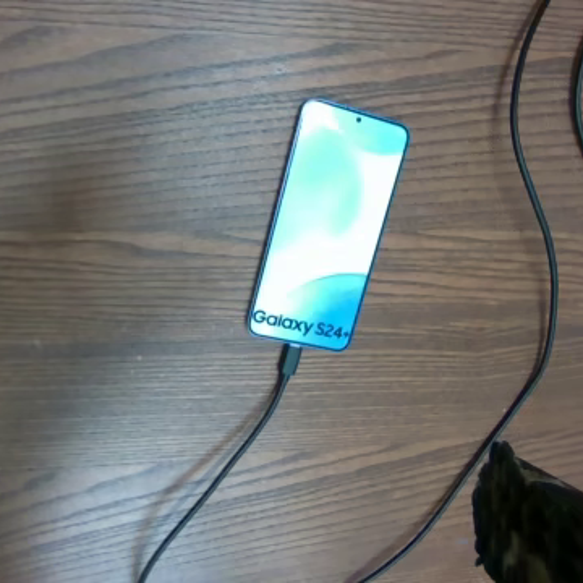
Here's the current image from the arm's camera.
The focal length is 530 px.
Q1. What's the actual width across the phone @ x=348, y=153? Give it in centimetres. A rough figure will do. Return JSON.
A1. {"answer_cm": 7}

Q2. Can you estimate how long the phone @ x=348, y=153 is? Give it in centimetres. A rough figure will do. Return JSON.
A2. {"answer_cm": 16}

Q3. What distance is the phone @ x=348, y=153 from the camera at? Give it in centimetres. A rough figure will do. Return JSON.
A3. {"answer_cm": 34}

